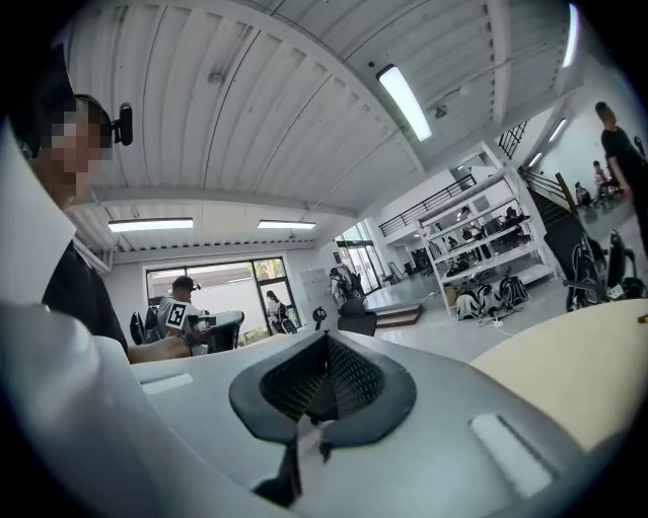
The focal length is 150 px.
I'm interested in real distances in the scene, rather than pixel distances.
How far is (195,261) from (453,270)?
5288 millimetres

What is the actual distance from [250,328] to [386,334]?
10.327ft

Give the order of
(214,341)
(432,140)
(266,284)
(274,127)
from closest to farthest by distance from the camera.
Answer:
1. (214,341)
2. (274,127)
3. (432,140)
4. (266,284)

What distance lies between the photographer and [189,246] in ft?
9.117

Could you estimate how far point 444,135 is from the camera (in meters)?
1.780

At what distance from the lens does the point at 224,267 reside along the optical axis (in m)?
3.500

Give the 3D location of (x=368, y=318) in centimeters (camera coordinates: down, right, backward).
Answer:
(50.8, 37.5, -121.7)

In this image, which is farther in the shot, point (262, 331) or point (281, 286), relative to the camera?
point (281, 286)

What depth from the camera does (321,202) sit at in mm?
3060

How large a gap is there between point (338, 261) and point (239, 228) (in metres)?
3.501

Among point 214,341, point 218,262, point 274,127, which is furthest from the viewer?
point 218,262

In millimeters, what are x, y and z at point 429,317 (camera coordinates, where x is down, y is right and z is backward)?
(1160, 2050, -2525)

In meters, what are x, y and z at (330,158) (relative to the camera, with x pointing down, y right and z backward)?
(-1.449, 0.083, -1.964)

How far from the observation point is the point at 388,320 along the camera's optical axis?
3086mm

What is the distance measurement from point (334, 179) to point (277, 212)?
1268 mm

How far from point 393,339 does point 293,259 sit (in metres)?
3.353

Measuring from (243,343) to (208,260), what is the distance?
2.158 metres

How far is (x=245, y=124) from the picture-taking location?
1.119 meters

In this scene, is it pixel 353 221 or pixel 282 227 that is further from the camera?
pixel 353 221

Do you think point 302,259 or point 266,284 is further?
point 302,259

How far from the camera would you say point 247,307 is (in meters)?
3.580

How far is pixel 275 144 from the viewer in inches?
58.55

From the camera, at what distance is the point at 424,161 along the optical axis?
97.05 inches
